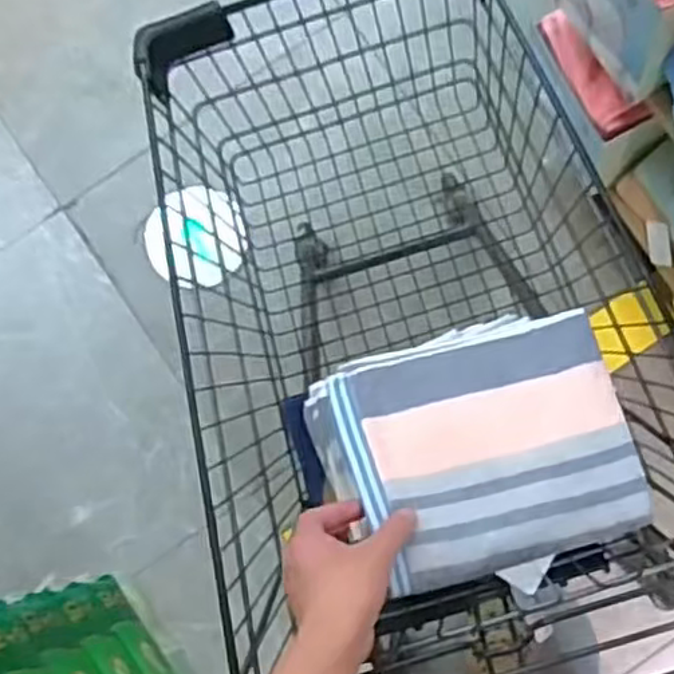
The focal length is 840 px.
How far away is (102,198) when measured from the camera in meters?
1.65

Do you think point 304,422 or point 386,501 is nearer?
point 386,501

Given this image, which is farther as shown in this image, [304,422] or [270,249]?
[270,249]

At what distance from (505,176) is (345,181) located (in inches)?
7.67

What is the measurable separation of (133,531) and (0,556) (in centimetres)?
24.0

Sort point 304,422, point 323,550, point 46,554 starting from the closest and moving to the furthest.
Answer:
1. point 323,550
2. point 304,422
3. point 46,554

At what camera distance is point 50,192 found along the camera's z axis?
1.67m

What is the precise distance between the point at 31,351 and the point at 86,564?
399mm

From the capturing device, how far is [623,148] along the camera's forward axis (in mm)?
1184

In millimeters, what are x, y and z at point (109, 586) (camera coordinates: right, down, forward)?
(-353, 393, 1335)

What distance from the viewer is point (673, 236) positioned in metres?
1.26

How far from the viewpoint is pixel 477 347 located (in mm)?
713

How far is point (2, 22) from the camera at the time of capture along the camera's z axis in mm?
1763

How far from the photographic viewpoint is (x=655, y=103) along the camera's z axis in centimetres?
103.0

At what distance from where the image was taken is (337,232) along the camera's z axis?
1064 mm

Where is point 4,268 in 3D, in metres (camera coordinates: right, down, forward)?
(-0.587, -0.111, 1.652)

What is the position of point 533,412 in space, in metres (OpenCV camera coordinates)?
(0.164, 0.062, 0.679)

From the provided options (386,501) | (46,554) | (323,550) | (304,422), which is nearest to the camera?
(323,550)

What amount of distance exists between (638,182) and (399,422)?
757 mm

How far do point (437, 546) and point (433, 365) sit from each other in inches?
6.15

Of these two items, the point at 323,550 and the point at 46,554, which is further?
the point at 46,554

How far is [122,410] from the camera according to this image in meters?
1.61

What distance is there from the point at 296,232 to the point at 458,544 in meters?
0.54
